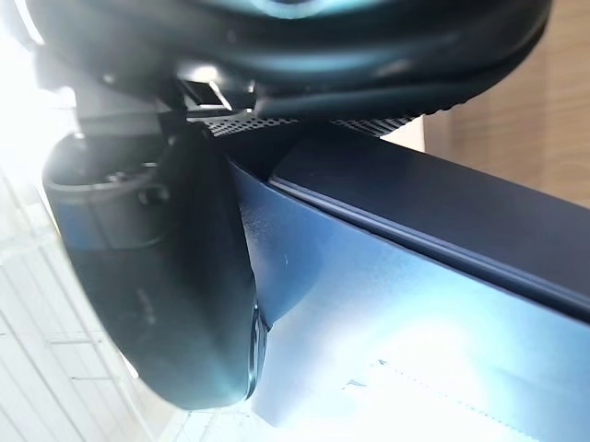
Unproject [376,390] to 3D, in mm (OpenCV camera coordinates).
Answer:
(28, 61, 102)

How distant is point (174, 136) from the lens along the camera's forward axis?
0.164ft

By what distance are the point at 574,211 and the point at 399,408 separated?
0.290ft

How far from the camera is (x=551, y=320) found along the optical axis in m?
0.066

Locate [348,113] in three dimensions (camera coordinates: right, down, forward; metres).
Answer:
(0.012, -0.027, 0.069)

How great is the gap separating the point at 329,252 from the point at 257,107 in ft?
0.126

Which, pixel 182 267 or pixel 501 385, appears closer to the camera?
pixel 182 267

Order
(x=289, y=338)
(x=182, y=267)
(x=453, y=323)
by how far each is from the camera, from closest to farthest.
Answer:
(x=182, y=267) → (x=453, y=323) → (x=289, y=338)

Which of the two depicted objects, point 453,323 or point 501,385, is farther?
point 501,385

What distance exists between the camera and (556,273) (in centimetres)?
6.8

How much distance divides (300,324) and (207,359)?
0.109ft

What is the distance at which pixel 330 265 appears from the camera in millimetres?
74

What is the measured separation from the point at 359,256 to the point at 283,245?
0.78 inches

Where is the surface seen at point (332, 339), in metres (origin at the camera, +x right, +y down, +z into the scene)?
(0.010, 0.037, 0.089)

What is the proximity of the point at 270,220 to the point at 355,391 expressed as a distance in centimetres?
8.6

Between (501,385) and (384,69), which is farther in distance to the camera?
(501,385)

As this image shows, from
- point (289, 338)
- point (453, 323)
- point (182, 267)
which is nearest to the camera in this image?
point (182, 267)

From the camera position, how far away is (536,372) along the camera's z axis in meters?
0.072

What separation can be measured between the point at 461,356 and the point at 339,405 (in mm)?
58

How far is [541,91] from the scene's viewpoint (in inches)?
18.93

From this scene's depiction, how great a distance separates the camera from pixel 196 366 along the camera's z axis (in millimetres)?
65

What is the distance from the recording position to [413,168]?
0.081m

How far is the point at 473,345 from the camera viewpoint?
7.2 cm
